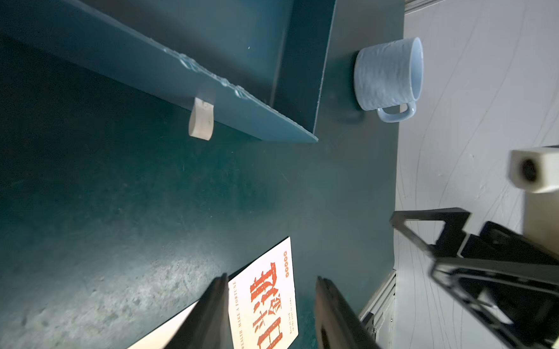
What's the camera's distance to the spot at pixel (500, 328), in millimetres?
About 154 mm.

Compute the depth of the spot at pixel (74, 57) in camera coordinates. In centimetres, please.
I'd say 10.8 cm.

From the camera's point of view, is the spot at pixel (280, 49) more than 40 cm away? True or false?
false

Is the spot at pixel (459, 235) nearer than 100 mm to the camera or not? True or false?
false

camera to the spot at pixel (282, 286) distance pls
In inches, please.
It's roughly 10.5 in from the lens.

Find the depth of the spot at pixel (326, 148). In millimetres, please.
Close to 318 mm.

